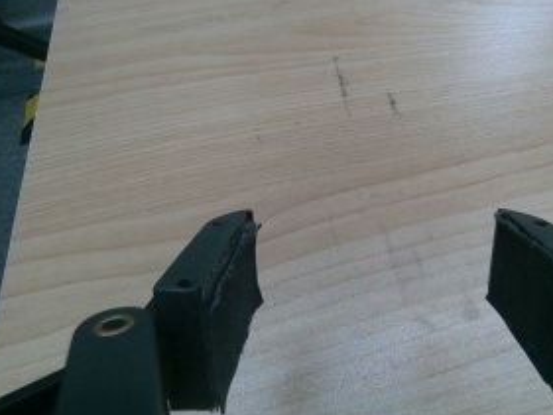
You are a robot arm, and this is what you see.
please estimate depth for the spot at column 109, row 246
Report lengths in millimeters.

178 mm

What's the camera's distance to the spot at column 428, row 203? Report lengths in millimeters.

163 mm

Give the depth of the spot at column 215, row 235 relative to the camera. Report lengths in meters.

0.091 m

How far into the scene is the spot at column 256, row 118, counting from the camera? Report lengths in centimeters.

20.3 cm

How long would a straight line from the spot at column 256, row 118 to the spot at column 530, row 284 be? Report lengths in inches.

5.8 in

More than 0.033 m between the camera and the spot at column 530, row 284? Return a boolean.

True

